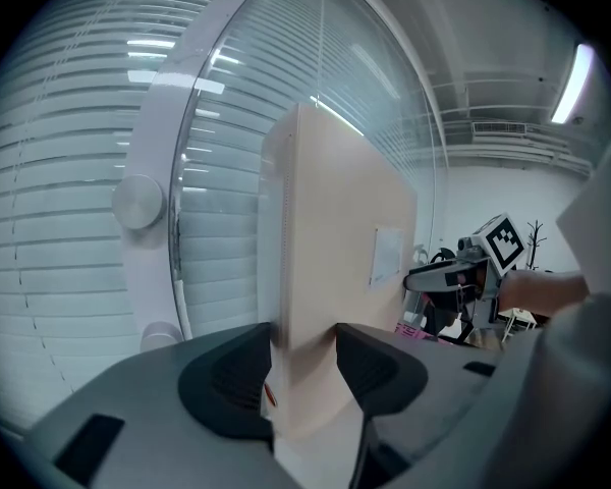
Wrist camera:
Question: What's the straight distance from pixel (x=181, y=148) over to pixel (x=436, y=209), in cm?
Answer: About 122.4 centimetres.

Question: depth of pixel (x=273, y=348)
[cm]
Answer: About 8.7 centimetres.

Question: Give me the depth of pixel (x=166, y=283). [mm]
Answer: About 81 millimetres.

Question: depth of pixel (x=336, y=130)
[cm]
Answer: About 8.1 centimetres.

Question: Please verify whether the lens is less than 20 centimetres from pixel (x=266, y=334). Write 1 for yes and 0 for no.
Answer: 1

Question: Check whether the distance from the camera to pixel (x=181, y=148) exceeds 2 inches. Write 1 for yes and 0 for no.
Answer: 1

